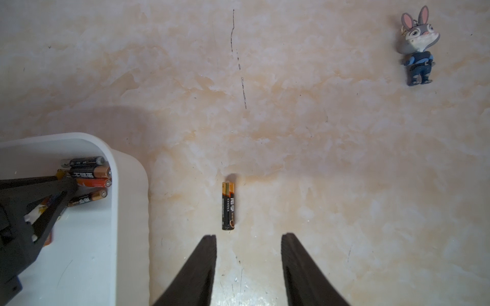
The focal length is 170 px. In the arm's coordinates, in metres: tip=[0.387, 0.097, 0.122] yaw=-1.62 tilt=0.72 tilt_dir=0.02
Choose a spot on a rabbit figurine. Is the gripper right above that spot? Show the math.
Rabbit figurine: at (419, 45)
Going straight down, the gripper lands at: (253, 222)
Offset right in the image ≈ 0.198 m
Offset up in the image ≈ 0.191 m
Image right, in the arm's axes = (cos(yaw), sin(yaw)) = (cos(-1.62), sin(-1.62)) = (-0.049, -0.999)
Image up, in the arm's axes = (-sin(yaw), cos(yaw)) = (0.999, -0.049)
Move = offset right × image right + offset up × image up = 0.198 × (-0.049, -0.999) + 0.191 × (0.999, -0.049) = (0.181, -0.207) m
New position = tip + move = (0.387, 0.097) + (0.181, -0.207) = (0.568, -0.110) m
Distance to move = √(0.181² + (-0.207)²) = 0.275 m
Lined up (within 0.02 m)? 0.275 ≥ 0.02, so no
